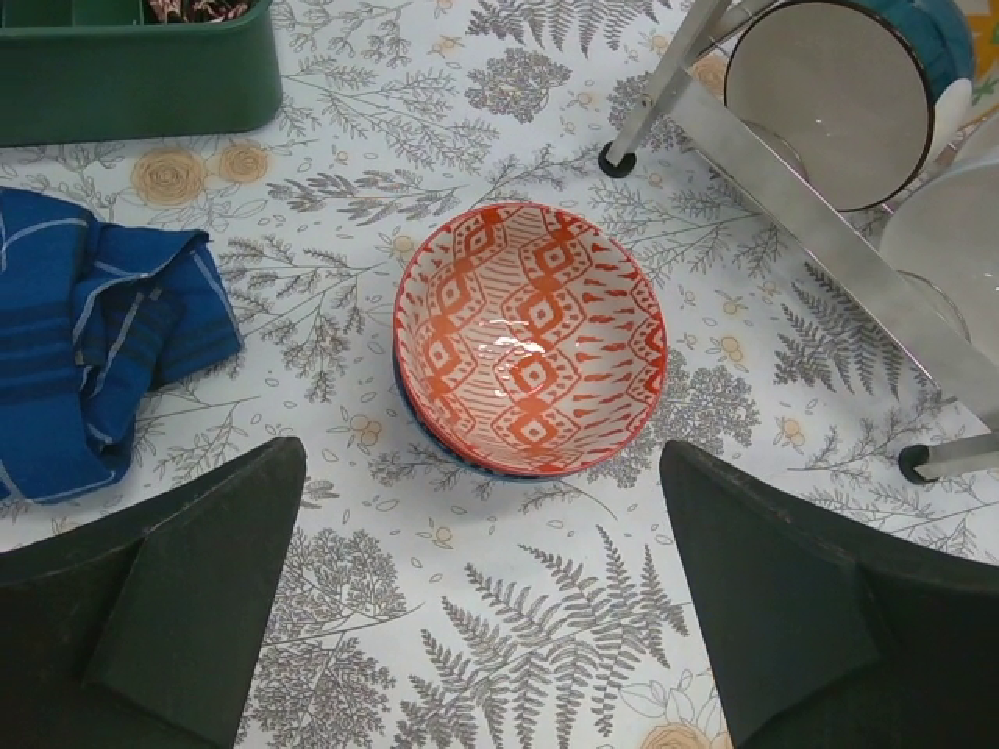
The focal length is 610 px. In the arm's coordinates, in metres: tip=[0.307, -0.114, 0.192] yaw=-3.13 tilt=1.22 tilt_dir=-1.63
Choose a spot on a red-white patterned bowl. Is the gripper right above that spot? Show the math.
Red-white patterned bowl: pixel (531, 336)
Spot straight below the gripper: (424, 527)
Error right in the picture ≈ 0.045 m
Error up in the picture ≈ 0.088 m
Picture right, in the arm's axes = (cos(yaw), sin(yaw)) = (cos(-3.13), sin(-3.13)) = (-1.000, -0.012)
Picture up, in the arm's axes = (-sin(yaw), cos(yaw)) = (0.012, -1.000)
Move = error right × picture right + error up × picture up = 0.045 × (-1.000, -0.012) + 0.088 × (0.012, -1.000) = (-0.044, -0.089) m
New position = tip + move = (0.307, -0.114) + (-0.044, -0.089) = (0.263, -0.203) m
Length of the move = √((-0.044)² + (-0.089)²) = 0.099 m
Lined up (within 0.02 m)? 0.099 ≥ 0.02, so no
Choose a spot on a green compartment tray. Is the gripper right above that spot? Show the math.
Green compartment tray: pixel (141, 78)
Spot straight below the gripper: (424, 527)
Error right in the picture ≈ -0.153 m
Error up in the picture ≈ 0.207 m
Picture right, in the arm's axes = (cos(yaw), sin(yaw)) = (cos(-3.13), sin(-3.13)) = (-1.000, -0.012)
Picture up, in the arm's axes = (-sin(yaw), cos(yaw)) = (0.012, -1.000)
Move = error right × picture right + error up × picture up = -0.153 × (-1.000, -0.012) + 0.207 × (0.012, -1.000) = (0.155, -0.205) m
New position = tip + move = (0.307, -0.114) + (0.155, -0.205) = (0.462, -0.319) m
Length of the move = √(0.155² + (-0.205)²) = 0.257 m
Lined up (within 0.02 m)? 0.257 ≥ 0.02, so no
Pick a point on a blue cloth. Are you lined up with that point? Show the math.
Blue cloth: pixel (94, 359)
Spot straight below the gripper: (424, 527)
Error right in the picture ≈ -0.147 m
Error up in the picture ≈ 0.061 m
Picture right, in the arm's axes = (cos(yaw), sin(yaw)) = (cos(-3.13), sin(-3.13)) = (-1.000, -0.012)
Picture up, in the arm's axes = (-sin(yaw), cos(yaw)) = (0.012, -1.000)
Move = error right × picture right + error up × picture up = -0.147 × (-1.000, -0.012) + 0.061 × (0.012, -1.000) = (0.148, -0.059) m
New position = tip + move = (0.307, -0.114) + (0.148, -0.059) = (0.455, -0.173) m
Length of the move = √(0.148² + (-0.059)²) = 0.159 m
Lined up (within 0.02 m)? 0.159 ≥ 0.02, so no
